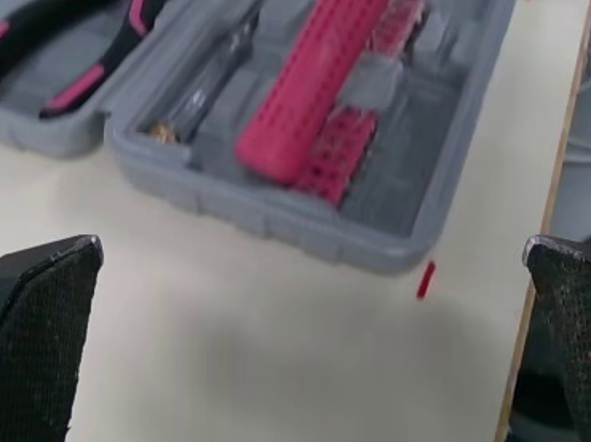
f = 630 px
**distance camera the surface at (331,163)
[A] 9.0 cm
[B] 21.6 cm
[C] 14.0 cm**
B

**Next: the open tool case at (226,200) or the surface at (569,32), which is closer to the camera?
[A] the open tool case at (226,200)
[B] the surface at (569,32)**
A

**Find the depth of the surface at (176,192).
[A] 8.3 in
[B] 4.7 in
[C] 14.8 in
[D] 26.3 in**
A

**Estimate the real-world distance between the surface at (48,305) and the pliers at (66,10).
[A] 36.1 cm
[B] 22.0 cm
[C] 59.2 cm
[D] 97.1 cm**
B

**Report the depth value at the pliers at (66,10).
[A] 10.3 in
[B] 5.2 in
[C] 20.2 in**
A

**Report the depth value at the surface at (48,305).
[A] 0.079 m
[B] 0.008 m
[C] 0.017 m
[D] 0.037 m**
A

